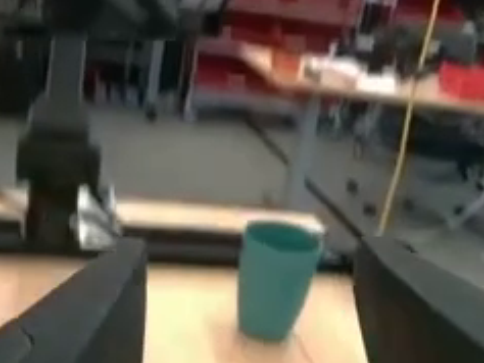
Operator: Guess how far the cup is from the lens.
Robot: Approximately 61.3 cm
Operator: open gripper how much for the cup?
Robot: Approximately 6.7 cm
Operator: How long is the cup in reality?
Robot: Approximately 11.7 cm
